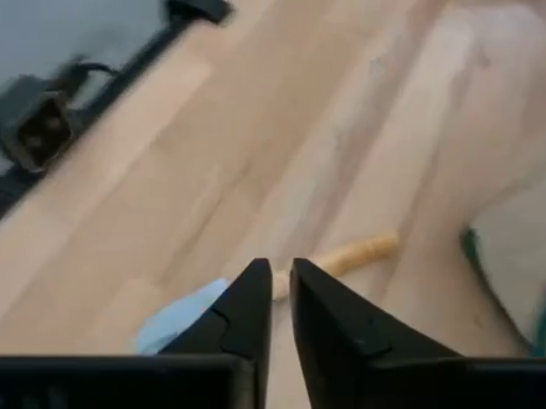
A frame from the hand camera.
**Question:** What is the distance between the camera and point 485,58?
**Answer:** Close to 37.9 cm.

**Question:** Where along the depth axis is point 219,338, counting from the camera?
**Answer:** 6.1 cm from the camera.

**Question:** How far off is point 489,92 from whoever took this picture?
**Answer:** Estimated at 35.9 cm.

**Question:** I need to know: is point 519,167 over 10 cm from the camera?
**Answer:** yes

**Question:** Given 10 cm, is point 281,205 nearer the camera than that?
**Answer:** no

